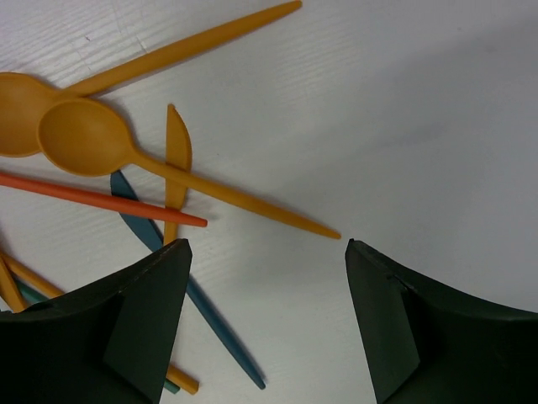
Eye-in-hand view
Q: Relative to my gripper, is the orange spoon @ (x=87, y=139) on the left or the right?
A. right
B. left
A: B
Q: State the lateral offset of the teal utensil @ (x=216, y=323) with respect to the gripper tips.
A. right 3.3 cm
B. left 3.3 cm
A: B
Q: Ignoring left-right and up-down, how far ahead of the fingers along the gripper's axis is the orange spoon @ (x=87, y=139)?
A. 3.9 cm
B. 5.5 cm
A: B
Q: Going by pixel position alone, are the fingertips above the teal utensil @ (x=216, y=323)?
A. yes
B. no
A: A
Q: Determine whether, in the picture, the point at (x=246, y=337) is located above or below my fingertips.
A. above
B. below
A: B
